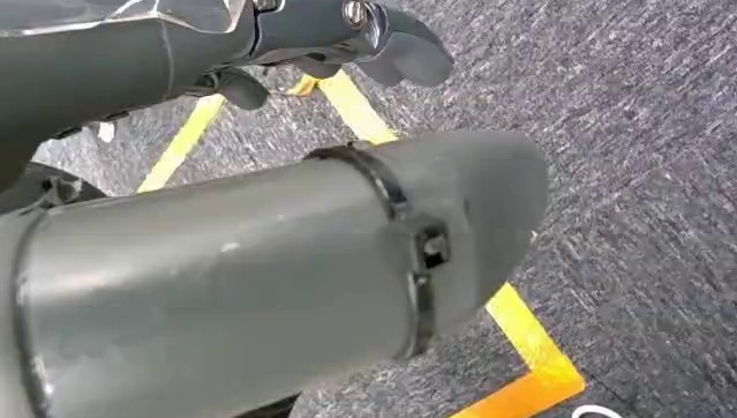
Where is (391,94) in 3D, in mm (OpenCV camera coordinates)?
(31, -162, 710)

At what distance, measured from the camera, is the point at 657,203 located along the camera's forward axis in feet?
1.862

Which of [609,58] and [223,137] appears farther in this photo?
[223,137]

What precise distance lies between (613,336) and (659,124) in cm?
24.1

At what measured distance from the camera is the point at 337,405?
803 millimetres

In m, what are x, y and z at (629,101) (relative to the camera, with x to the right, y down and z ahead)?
(0.285, -0.119, 0.574)

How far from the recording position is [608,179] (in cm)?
58.9

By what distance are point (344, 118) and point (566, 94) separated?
30.8 cm

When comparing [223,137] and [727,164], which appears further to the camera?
[223,137]

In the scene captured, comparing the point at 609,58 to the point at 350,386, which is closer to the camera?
the point at 609,58

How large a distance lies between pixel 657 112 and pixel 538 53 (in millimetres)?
145

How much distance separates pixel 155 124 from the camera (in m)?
0.961

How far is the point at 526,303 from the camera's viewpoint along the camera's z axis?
64.2 cm

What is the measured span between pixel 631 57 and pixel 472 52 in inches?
7.01

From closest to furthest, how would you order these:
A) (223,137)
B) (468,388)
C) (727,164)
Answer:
(727,164) < (468,388) < (223,137)

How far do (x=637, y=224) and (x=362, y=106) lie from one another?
38.1 cm

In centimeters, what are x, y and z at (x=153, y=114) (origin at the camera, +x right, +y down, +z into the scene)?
(-43.1, -18.9, 96.4)

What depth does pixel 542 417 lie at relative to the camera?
0.641m

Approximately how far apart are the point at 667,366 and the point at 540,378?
13.6 cm

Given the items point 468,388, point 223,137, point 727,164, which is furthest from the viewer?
point 223,137

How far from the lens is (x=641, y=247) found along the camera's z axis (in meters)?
0.577

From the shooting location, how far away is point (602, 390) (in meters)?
0.607

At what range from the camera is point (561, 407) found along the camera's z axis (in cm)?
63.0
